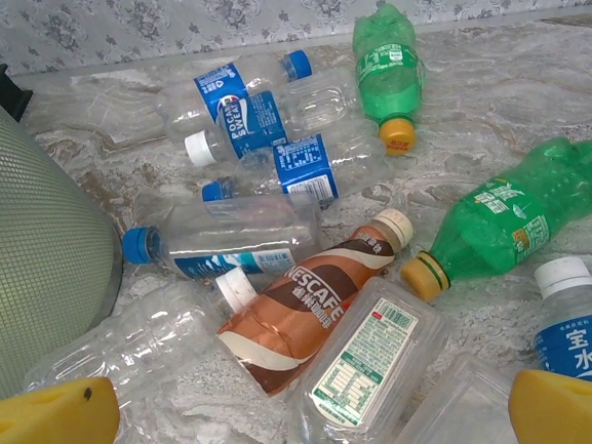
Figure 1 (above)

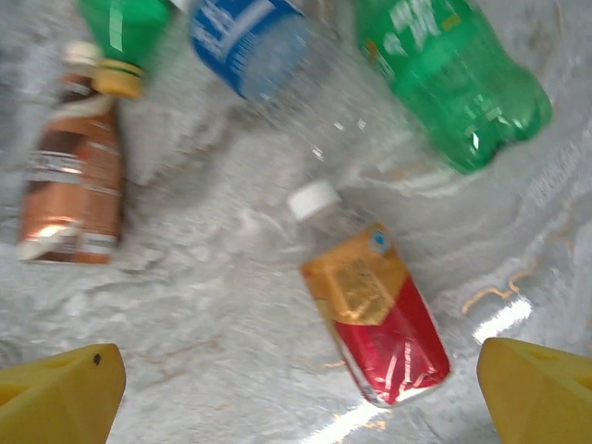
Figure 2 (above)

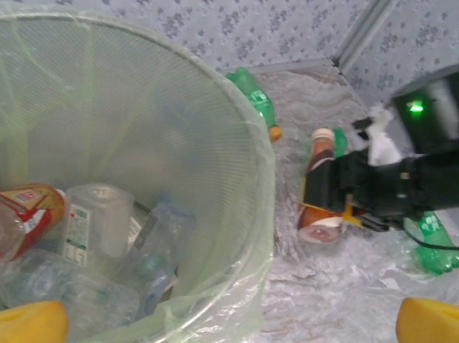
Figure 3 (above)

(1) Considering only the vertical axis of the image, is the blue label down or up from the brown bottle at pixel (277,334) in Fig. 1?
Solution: up
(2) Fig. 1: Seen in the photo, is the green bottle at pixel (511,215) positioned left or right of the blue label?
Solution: right
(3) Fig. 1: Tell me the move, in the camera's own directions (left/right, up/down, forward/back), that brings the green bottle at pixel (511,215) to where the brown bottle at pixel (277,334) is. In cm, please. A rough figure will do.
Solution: 15 left; 7 down; 1 back
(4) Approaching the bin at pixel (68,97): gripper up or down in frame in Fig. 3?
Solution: up
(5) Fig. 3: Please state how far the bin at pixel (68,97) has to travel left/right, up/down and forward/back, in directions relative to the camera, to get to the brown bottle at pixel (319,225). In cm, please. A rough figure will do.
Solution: 27 right; 13 down; 9 forward
